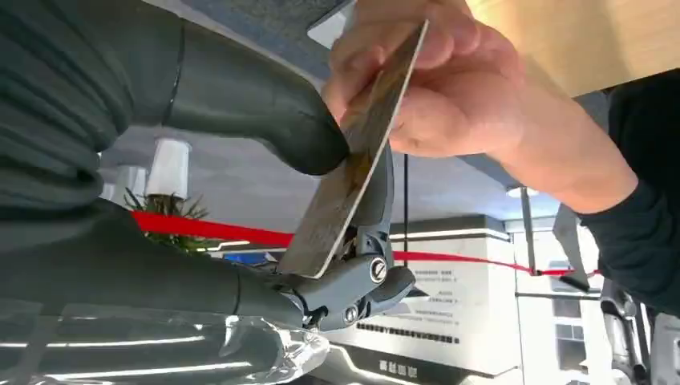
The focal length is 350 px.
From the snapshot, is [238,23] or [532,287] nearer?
[238,23]

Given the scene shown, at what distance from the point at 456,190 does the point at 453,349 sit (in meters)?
2.515

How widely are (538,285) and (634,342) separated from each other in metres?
4.111

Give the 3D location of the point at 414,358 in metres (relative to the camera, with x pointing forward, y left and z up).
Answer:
(5.379, -1.159, -2.541)

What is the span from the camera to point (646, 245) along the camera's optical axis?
0.462 metres

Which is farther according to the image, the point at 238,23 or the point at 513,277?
the point at 513,277

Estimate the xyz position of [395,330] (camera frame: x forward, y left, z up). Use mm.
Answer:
(5701, -909, -2237)

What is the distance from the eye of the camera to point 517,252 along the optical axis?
17.505 ft

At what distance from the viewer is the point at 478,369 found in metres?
4.719

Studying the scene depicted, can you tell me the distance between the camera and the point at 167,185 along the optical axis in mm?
2591

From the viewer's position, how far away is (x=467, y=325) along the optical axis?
4.935 meters

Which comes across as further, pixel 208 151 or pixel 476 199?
pixel 476 199

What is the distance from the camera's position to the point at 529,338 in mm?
5036

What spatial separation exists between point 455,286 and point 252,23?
15.768 ft

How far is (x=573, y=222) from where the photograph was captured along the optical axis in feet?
10.296

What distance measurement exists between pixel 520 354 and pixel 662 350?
169.13 inches

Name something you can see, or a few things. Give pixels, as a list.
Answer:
- thin card (354, 184)

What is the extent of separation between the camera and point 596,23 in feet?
1.033
